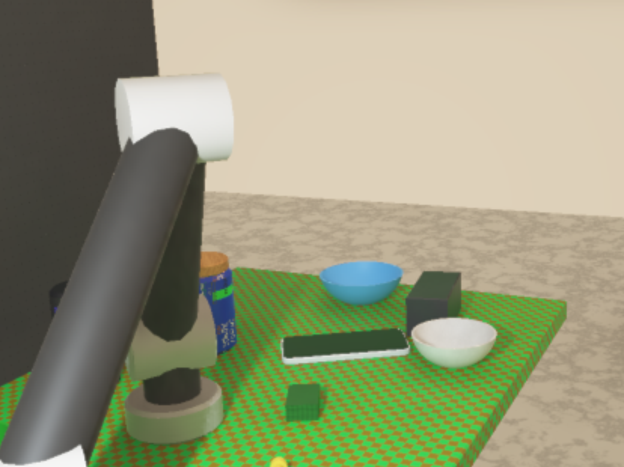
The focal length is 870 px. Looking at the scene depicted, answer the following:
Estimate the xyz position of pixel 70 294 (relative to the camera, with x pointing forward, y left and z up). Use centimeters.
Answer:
(62.7, 17.0, -4.3)

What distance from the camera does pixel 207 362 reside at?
0.89 metres

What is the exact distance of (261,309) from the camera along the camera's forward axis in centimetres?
125.6

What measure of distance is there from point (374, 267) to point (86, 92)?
505 millimetres

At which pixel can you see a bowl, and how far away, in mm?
(360, 277), 1316 mm

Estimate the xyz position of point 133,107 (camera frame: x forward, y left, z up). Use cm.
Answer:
(68.6, 13.9, 9.8)

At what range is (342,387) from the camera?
98.0 cm

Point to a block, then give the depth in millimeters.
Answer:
[302,402], 908 millimeters

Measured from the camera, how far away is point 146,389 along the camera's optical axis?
35.10 inches

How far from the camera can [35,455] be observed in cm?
56.5

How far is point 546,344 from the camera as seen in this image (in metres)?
1.12

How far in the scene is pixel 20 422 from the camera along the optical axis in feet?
1.90

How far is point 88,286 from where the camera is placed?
62.4 centimetres
